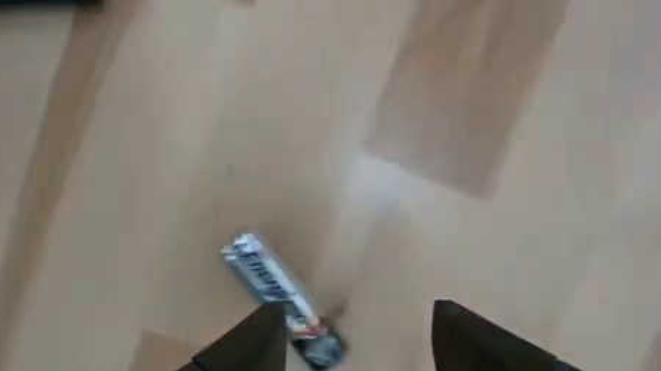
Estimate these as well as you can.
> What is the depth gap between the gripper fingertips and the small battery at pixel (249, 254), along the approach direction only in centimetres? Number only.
2.9
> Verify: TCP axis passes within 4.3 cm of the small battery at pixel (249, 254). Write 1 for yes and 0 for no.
1
